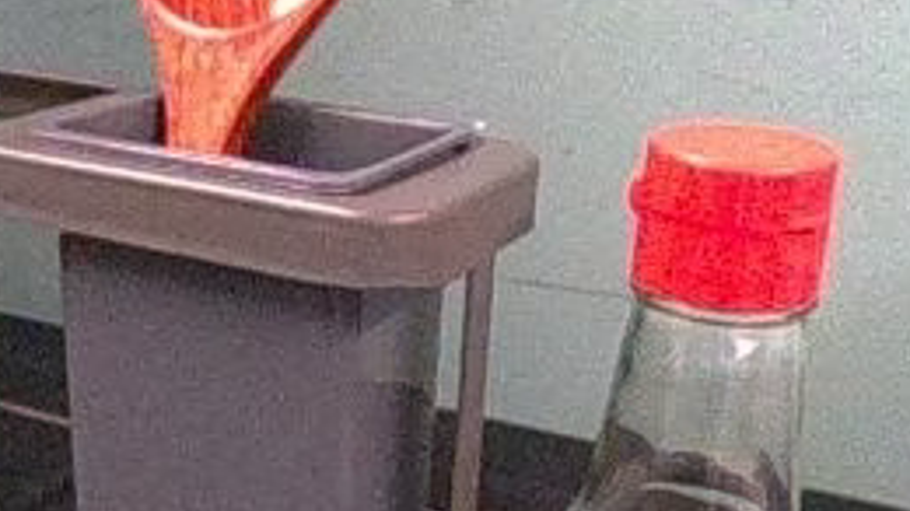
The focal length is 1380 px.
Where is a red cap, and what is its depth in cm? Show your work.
Position in the image: (733, 204)
Edges: (633, 204), (827, 229)
Span in the image = sqrt((827 - 633)^2 + (229 - 204)^2) = 196 px
Real span: about 2.8 cm
Depth = focal length * real span / span in the image = 1380 * 2.8 / 196 = 19.7 cm
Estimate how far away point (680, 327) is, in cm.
21.0
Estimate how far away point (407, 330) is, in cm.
23.4
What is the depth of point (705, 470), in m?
0.22
